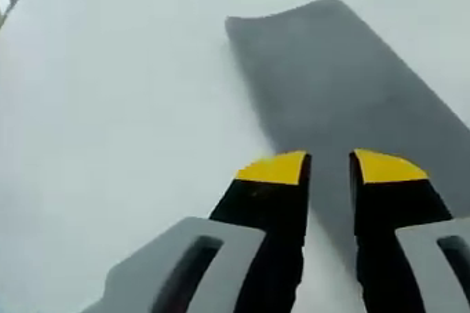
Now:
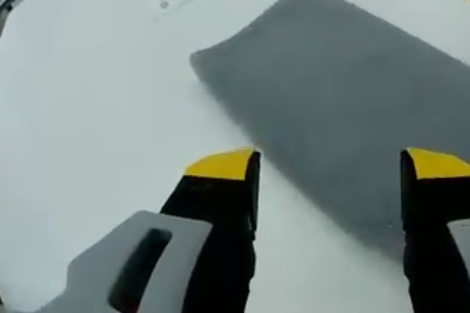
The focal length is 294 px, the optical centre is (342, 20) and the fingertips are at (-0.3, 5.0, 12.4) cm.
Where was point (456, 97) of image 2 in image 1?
[420, 119]
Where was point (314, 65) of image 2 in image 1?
[319, 58]
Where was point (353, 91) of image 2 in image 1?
[340, 88]
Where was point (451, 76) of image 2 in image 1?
[421, 102]
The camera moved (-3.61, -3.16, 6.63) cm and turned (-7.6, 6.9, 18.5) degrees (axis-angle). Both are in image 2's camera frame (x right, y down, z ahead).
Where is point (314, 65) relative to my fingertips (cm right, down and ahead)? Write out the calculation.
In image 1: (319, 58)
Lens distortion: small
Without the rotation = (319, 58) rotated by (7.6, -6.9, -18.5) degrees = (291, 31)
Disparity in y = 31 − 65 = -34 px
Pixels from centre = 31 − 20 = 11 px
Depth = (focal length × move down − pixels from centre × move ahead) ÷ disparity = (294 × (-3.16) − 11 × 6.63) ÷ (-34) = (-929.04 − 72.93) ÷ (-34) = -1001.97 ÷ (-34) = 29.5 cm
Right of the camera = (x − centre x) × depth ÷ focal length = (314 − 342) × 29.5 ÷ 294 = -2.8 cm
Down from the camera = (y − centre y) × depth ÷ focal length = (65 − 20) × 29.5 ÷ 294 = 4.5 cm
Offset = (right, down, depth) − fingertips = (-2.8, 4.5, 29.5) − (-0.3, 5.0, 12.4) = (-2.5, -0.5, 17.1) cm
Between the fingers? no
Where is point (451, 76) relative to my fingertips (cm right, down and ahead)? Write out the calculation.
In image 1: (421, 102)
Lens distortion: small
Without the rotation = (421, 102) rotated by (7.6, -6.9, -18.5) degrees = (398, 38)
Disparity in x = 398 − 451 = -53 px
Pixels from centre = 398 − 342 = 56 px
Depth = (focal length × move right − pixels from centre × move ahead) ÷ disparity = (294 × (-3.61) − 56 × 6.63) ÷ (-53) = (-1061.34 − 371.28) ÷ (-53) = -1432.62 ÷ (-53) = 27.0 cm
Right of the camera ≈ 10.6 cm
Down from the camera ≈ 5.5 cm
Offset = (right, down, depth) − fingertips = (10.6, 5.5, 27.0) − (-0.3, 5.0, 12.4) = (10.9, 0.5, 14.6) cm
Between the fingers? no
